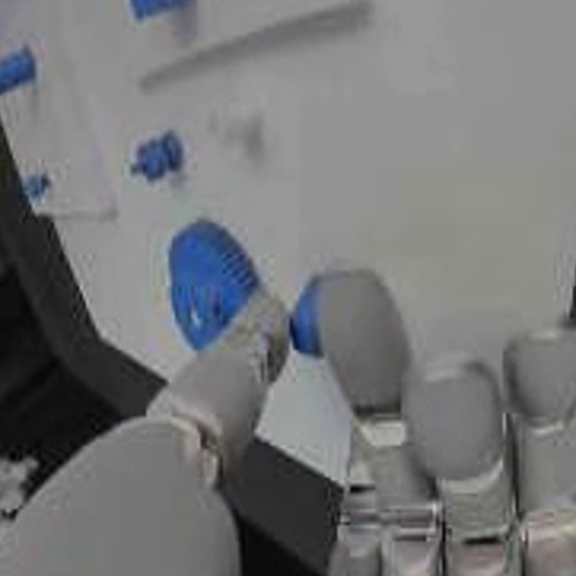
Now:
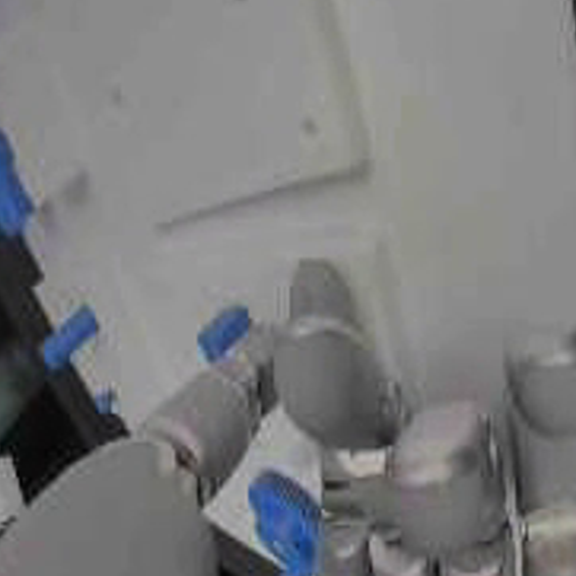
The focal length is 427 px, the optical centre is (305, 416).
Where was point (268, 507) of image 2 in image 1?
[186, 259]
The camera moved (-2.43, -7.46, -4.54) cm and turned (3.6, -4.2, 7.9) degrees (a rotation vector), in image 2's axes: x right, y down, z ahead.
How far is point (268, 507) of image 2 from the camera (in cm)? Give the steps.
In image 1: (186, 259)
Lens distortion: too large to triangulate
Estimated depth ≈ 22.4 cm
